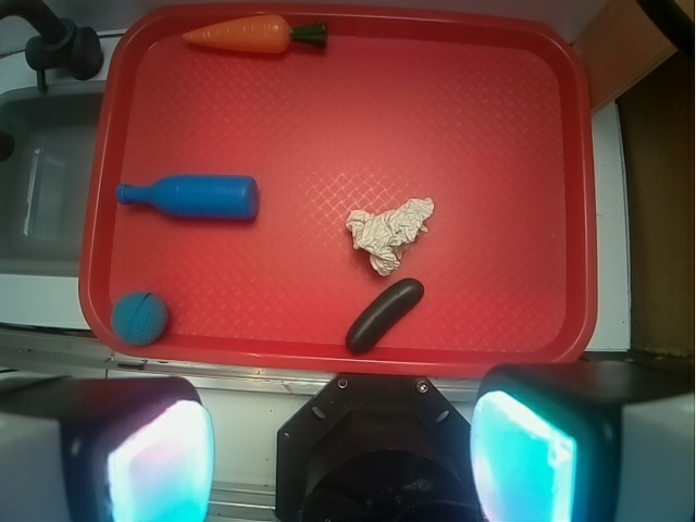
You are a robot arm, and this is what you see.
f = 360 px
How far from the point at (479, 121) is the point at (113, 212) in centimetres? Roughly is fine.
~32cm

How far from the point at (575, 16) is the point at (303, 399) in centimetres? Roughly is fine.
~40cm

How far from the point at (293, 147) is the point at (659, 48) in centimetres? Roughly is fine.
~28cm

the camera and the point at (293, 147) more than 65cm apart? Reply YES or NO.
NO

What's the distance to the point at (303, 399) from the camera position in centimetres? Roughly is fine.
About 29cm.

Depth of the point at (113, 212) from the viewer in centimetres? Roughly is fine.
Around 30cm.

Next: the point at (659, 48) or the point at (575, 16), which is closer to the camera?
The point at (659, 48) is the nearer one.

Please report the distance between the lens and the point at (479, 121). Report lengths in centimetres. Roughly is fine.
Close to 30cm.

